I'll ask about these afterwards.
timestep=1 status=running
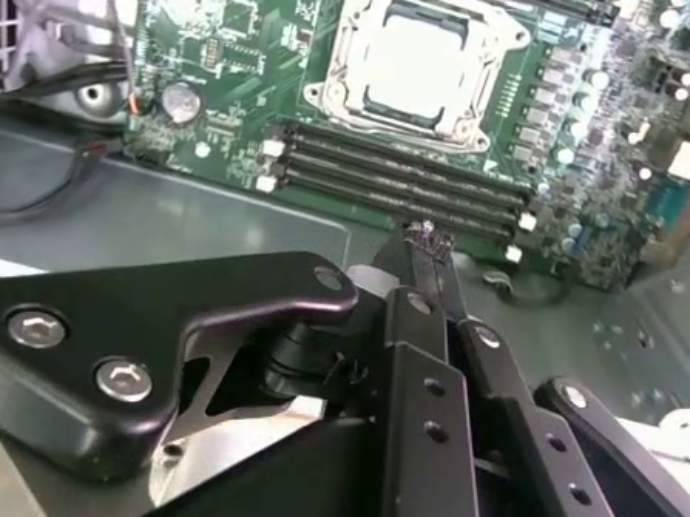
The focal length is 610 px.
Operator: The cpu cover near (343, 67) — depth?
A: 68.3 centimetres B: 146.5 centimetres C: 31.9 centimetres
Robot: C
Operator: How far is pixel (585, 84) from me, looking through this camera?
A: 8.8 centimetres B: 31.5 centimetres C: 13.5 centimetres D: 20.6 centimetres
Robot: B
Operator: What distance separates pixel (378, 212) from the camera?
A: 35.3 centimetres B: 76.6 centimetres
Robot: A
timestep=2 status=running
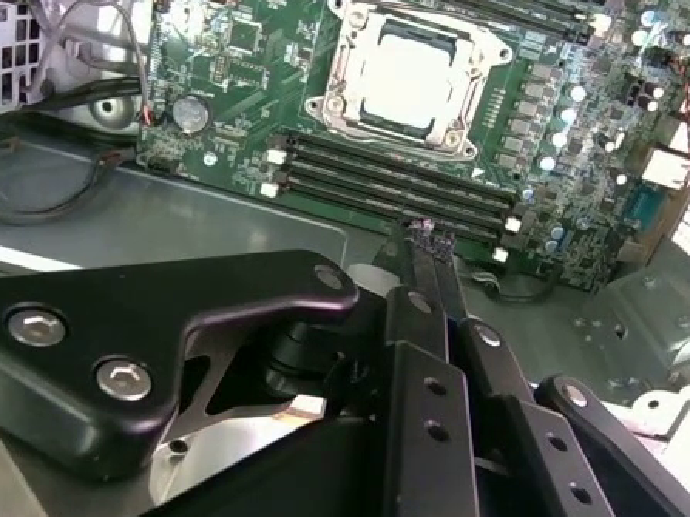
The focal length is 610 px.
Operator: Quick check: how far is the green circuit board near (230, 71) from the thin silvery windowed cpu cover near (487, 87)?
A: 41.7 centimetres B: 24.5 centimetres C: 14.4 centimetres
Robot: C
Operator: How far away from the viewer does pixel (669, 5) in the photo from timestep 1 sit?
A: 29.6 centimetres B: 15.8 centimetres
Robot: A
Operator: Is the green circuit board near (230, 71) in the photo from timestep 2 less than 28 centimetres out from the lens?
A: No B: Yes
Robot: A
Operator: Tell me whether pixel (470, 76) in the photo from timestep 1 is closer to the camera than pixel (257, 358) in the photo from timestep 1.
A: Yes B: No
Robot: B
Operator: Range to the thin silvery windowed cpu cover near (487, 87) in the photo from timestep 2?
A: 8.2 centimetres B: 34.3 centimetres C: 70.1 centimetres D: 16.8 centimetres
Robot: B
